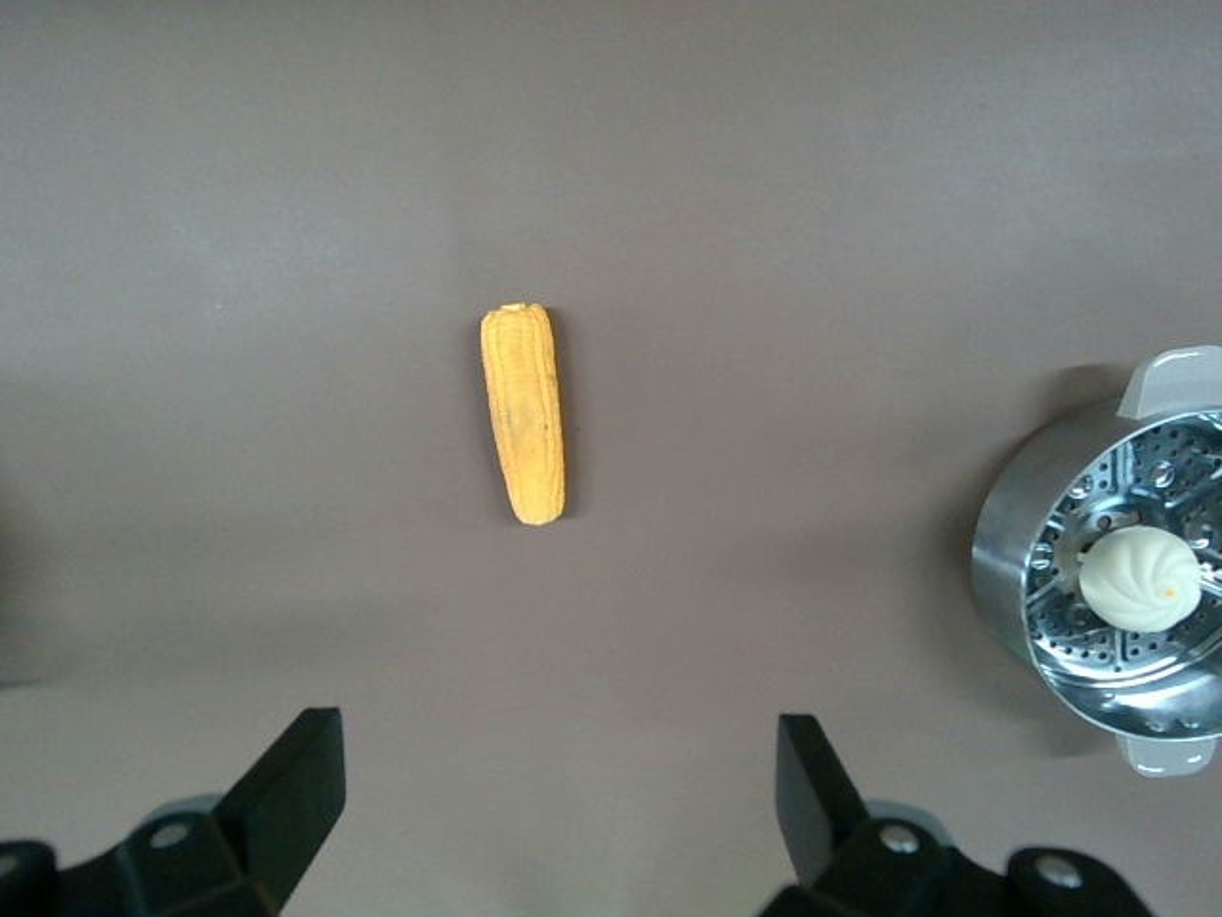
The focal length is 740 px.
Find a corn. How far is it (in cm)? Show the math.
Position in the image: (516, 333)
Endpoints: (513, 304), (535, 524)
Apparent size = √((535 − 513)² + (524 − 304)²) = 221 px
True size ≈ 15.7 cm
Distance = focal length × true size ÷ apparent size = 740 × 15.7 ÷ 221 = 52.6 cm
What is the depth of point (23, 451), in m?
0.564
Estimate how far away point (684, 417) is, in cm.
55.4
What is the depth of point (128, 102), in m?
0.511
